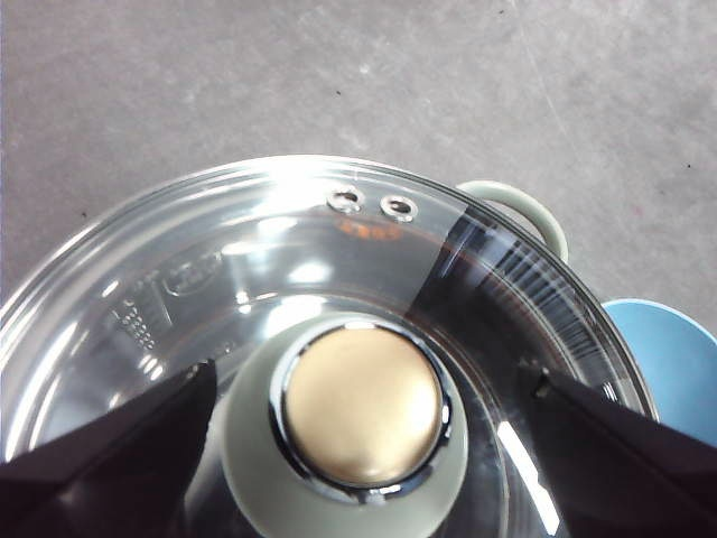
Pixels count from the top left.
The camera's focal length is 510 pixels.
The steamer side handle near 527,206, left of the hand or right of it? Right.
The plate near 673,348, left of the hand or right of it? Right.
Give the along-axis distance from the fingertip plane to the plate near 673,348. About 17.2 centimeters.
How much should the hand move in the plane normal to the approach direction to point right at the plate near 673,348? Right by 19.5 centimeters / down by 8.9 centimeters.
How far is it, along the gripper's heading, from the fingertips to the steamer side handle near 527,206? About 14.2 centimeters.
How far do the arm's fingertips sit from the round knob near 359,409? About 1.0 centimeters.
